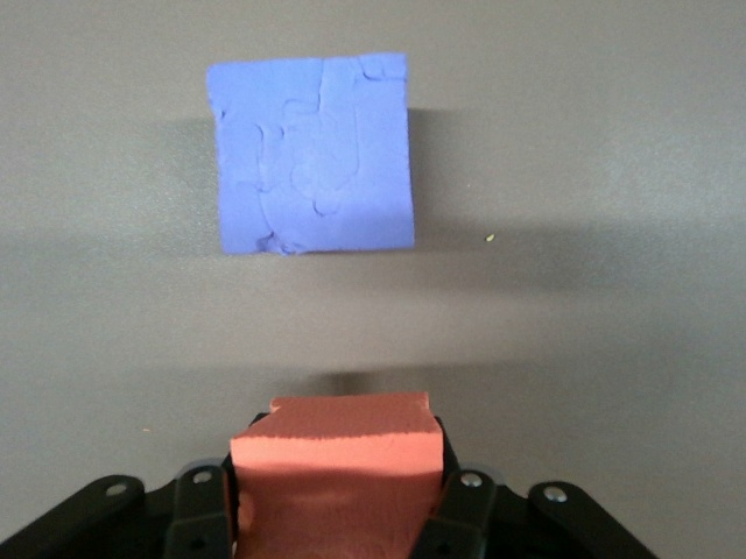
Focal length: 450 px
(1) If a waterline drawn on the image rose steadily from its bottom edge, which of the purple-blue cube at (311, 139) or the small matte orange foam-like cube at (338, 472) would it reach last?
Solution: The purple-blue cube.
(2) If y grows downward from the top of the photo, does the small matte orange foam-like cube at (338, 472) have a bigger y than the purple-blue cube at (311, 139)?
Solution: Yes.
